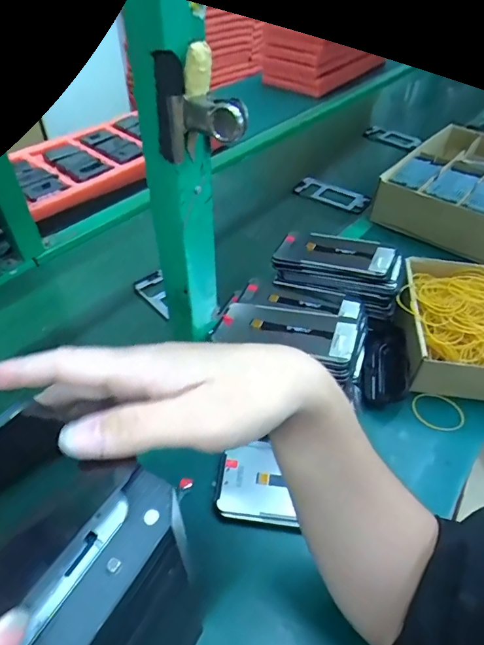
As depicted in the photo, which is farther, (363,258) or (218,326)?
(363,258)

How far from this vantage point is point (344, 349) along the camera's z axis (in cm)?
44.4

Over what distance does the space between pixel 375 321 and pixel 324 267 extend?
0.100 meters

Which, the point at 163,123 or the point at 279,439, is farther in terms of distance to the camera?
the point at 163,123

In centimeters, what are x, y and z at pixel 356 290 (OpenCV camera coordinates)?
(15.1, -4.3, 55.7)

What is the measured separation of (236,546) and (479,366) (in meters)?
0.331

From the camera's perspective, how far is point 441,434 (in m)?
0.501

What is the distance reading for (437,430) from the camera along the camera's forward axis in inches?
19.88

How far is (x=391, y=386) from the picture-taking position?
0.523 meters

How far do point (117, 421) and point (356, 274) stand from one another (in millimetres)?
421

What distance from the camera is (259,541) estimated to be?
0.413m

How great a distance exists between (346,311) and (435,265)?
0.501 ft

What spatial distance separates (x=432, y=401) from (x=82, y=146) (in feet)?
2.723

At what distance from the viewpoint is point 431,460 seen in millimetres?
481

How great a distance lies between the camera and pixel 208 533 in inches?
16.34

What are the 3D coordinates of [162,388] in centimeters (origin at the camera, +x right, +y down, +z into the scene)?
(-3.9, 3.2, 20.7)

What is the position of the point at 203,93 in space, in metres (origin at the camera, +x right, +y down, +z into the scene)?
(-0.028, -0.163, 0.302)

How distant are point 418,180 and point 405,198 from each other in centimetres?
3.7

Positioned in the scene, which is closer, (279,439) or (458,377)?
(279,439)

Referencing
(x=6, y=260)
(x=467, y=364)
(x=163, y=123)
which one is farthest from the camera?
(x=6, y=260)

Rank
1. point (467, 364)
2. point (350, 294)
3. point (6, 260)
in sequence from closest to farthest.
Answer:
point (467, 364) < point (350, 294) < point (6, 260)

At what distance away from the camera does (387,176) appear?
758mm

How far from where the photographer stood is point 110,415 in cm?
19.8
